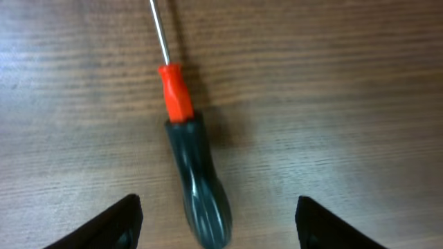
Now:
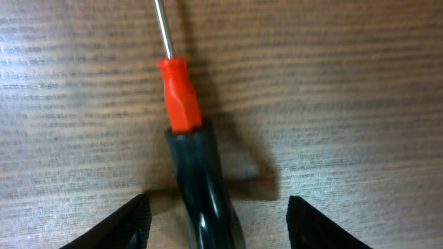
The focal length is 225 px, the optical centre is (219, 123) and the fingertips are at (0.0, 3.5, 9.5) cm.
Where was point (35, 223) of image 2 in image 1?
[60, 199]
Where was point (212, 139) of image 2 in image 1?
[202, 128]
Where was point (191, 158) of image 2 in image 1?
[185, 144]
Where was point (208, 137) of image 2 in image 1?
[199, 126]
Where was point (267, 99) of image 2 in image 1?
[248, 95]
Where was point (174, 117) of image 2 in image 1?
[171, 111]
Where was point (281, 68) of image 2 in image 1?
[259, 70]
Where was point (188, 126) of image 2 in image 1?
[182, 118]
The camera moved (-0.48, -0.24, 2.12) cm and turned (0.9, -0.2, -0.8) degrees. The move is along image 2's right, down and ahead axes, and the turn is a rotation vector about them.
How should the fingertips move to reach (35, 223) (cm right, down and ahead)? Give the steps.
Same point in image 1: (60, 199)
Lens distortion: small
Without the rotation = (60, 199) rotated by (-0.9, 0.2, 0.8) degrees = (59, 201)
Parallax in x = 59 - 35 = 24 px
Pixels from centre = 59 - 219 = -160 px
Depth = (focal length * move right - pixels from centre * move ahead) / parallax = (225 * (-0.48) - (-160) * 2.12) / 24 = (-108 - (-339.2)) / 24 = 231.2 / 24 = 9.6 cm
Right of the camera = (x - centre x) * depth / focal length = (35 - 219) * 9.6 / 225 = -7.9 cm
Down from the camera = (y - centre y) * depth / focal length = (223 - 123) * 9.6 / 225 = 4.3 cm
Offset = (right, down, depth) - fingertips = (-7.9, 4.3, 9.6) - (0.0, 3.5, 9.5) = (-7.9, 0.8, 0.1) cm
If I closed now, would that point be between the fingertips? no
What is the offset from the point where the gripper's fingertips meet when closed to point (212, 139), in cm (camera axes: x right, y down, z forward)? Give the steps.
Same point in image 1: (202, 128)
Lens distortion: small
Without the rotation = (202, 128) rotated by (-0.9, 0.2, 0.8) degrees = (203, 131)
Parallax in x = 203 - 212 = -9 px, too small to triangulate
Depth: about 8.1 cm
Right of the camera = (x - centre x) * depth / focal length = (212 - 219) * 8.1 / 225 = -0.3 cm
Down from the camera = (y - centre y) * depth / focal length = (139 - 123) * 8.1 / 225 = 0.6 cm
Offset = (right, down, depth) - fingertips = (-0.3, 0.6, 8.1) - (0.0, 3.5, 9.5) = (-0.3, -2.9, -1.4) cm
If I closed now, would that point be between the fingertips? no
